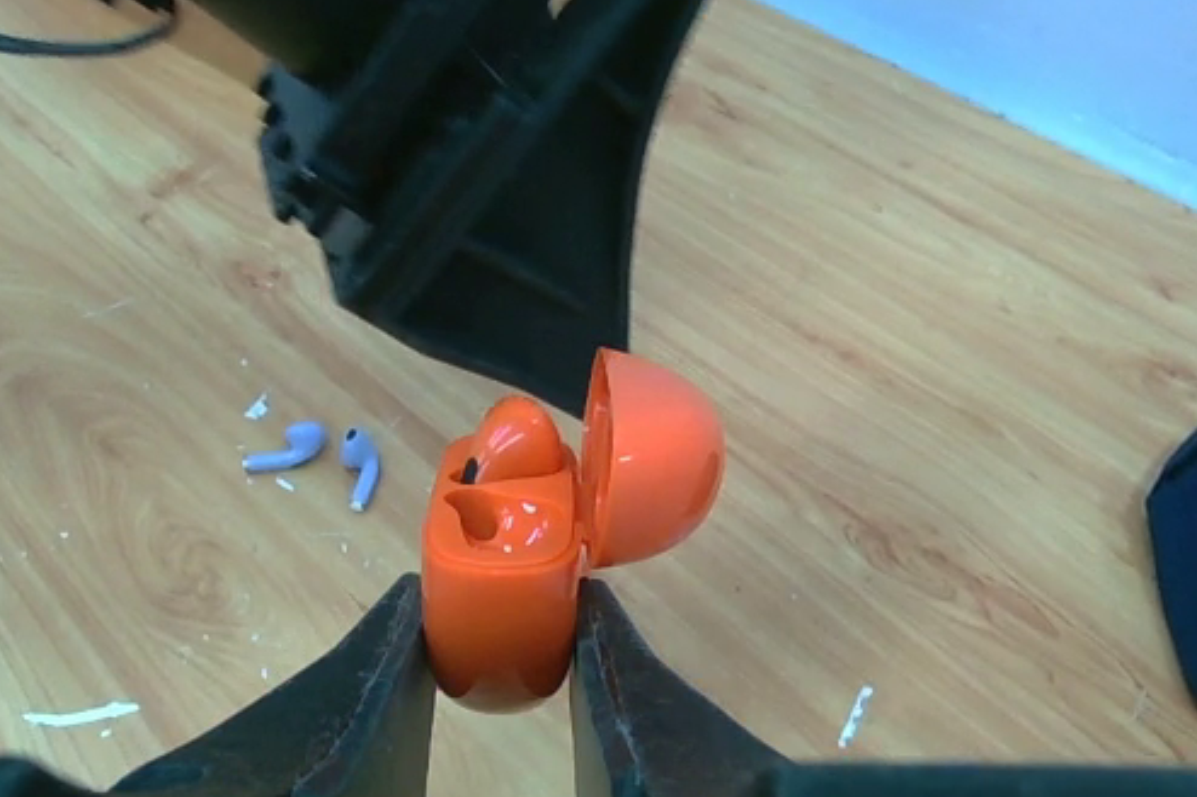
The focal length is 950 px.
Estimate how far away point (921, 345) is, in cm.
43.6
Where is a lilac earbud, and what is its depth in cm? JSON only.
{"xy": [306, 437], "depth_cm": 36.1}
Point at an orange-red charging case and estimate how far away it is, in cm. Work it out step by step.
Position in the image: (522, 519)
Edges: (429, 652), (670, 374)
Span in the image = √((670 − 429)² + (652 − 374)²) = 368 px
Real span ≈ 4.7 cm
Distance = focal length × real span / span in the image = 950 × 4.7 / 368 = 12.1 cm
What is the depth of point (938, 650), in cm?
33.2
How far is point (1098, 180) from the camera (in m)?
0.54
